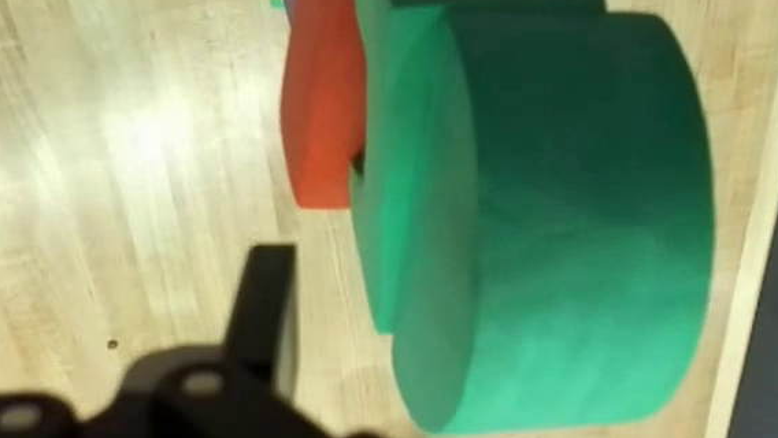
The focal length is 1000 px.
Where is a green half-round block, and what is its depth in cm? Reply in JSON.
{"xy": [551, 312], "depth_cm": 15.0}
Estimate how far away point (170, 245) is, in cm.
56.2
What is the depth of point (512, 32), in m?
0.158
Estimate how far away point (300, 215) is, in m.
0.570
